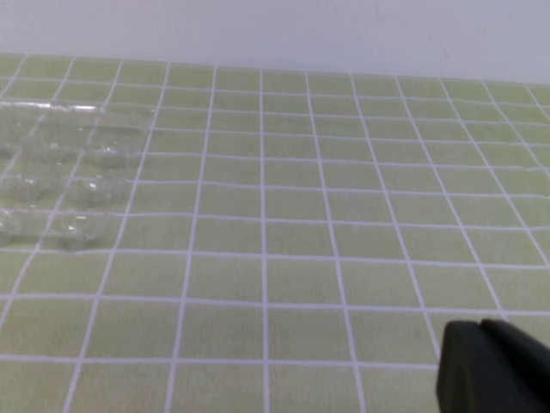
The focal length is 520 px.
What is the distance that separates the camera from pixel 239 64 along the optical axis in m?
0.552

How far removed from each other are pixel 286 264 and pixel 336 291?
0.120 feet

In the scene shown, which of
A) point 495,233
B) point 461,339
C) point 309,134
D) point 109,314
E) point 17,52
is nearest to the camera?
point 461,339

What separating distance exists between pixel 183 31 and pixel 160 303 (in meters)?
0.328

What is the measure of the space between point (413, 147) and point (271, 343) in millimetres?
248

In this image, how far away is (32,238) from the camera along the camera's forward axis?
0.334 m

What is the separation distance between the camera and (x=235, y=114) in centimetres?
47.4

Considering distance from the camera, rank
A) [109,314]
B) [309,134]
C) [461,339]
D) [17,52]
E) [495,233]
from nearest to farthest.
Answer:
[461,339], [109,314], [495,233], [309,134], [17,52]

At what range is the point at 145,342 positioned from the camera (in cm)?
28.4

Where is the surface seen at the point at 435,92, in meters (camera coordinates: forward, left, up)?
(0.544, -0.168, 0.130)

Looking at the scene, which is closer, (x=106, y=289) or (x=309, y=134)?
(x=106, y=289)

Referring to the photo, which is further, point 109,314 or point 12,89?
point 12,89

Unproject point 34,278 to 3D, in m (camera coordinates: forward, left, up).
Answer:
(0.310, 0.141, -0.036)

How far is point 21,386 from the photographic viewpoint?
0.848ft

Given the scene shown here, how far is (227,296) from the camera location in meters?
0.313

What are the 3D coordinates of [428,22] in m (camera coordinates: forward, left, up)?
(0.532, -0.157, 0.197)

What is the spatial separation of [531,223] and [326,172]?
0.159 metres

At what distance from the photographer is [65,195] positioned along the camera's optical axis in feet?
1.209

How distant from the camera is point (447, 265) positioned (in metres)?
0.352

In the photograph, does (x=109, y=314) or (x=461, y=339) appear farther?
(x=109, y=314)

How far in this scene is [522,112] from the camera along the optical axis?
0.528 m

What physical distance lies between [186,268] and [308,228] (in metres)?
0.093

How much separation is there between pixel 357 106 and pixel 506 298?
243 mm
